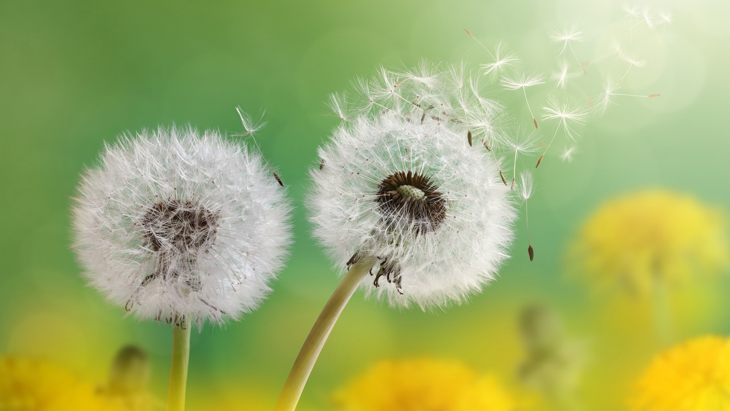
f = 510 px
longest dimension the flying dandelion seed @ (525, 197)
In m, please. No need to be exact. Just the number. 0.02
Give the depth of the dark brown seed head center @ (179, 227) relative to the camera. In m, please. No need to be exact. Just the number. 0.10
Give me the width of the dandelion clock @ (409, 198), please. In m, please. No need to be exact. Just the number. 0.04
